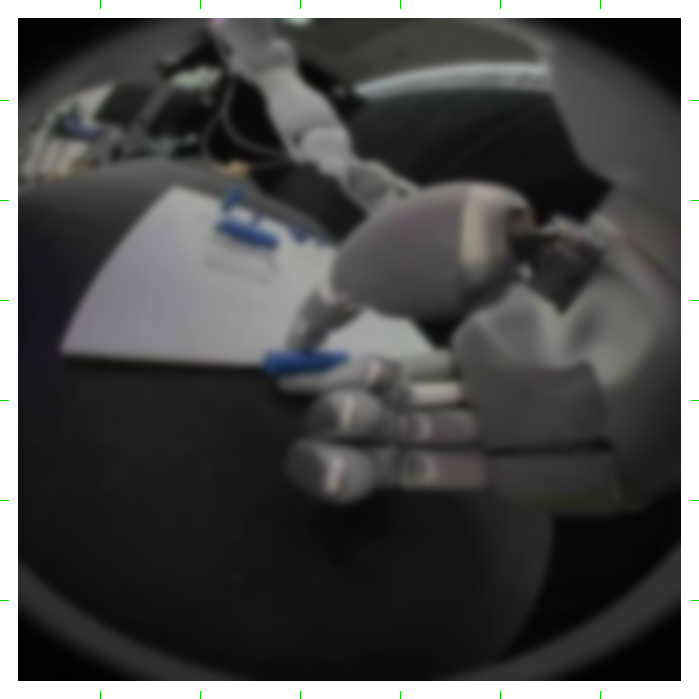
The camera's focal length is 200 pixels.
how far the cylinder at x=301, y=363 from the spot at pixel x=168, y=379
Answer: 6 cm.
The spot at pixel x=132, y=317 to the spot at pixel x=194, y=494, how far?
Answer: 10 cm.
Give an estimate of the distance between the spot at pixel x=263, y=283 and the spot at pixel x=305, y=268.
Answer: 10 cm.
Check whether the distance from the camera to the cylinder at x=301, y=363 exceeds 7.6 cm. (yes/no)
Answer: Yes.
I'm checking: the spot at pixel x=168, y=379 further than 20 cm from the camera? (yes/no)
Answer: No.
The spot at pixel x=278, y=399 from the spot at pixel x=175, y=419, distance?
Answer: 5 cm.
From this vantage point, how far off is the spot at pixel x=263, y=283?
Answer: 18 cm.
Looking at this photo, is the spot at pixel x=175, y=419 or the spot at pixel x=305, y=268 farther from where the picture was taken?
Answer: The spot at pixel x=305, y=268.
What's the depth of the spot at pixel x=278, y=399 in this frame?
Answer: 12 cm.
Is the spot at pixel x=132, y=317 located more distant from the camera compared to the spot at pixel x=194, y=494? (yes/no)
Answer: Yes.
